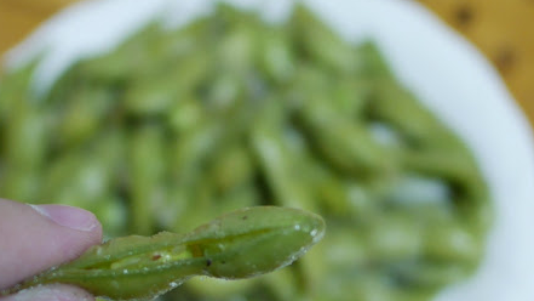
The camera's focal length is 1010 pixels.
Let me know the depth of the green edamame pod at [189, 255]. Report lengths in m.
Approximately 0.156 m.
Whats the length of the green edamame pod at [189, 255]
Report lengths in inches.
Around 2.0 in, longest side.
